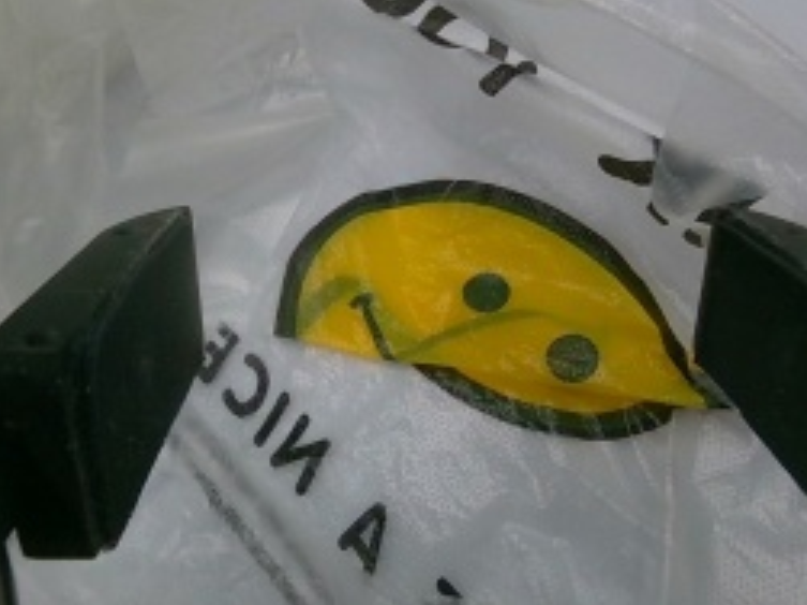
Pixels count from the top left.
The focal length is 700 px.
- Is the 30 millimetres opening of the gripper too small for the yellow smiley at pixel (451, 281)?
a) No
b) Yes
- b) Yes
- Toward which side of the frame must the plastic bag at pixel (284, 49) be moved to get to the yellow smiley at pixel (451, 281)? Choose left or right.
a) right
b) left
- a) right
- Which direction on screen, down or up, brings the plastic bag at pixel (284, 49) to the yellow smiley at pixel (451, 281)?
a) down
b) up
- a) down
